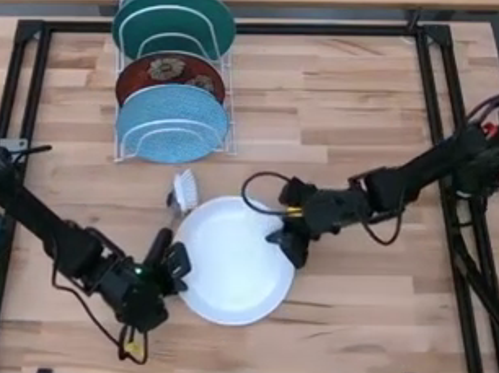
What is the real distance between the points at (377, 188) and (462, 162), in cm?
15.9
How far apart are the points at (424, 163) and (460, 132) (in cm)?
7.9
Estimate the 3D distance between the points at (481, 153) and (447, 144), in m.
0.05
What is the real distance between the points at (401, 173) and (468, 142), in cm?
12.9
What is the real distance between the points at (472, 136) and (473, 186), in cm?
23.5
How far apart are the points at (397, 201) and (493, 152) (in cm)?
17.3
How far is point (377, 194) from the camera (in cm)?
83.7
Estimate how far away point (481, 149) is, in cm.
69.1
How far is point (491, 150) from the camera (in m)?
0.69
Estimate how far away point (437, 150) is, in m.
0.74
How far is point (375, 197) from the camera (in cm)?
83.9
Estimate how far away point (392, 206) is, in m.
0.81
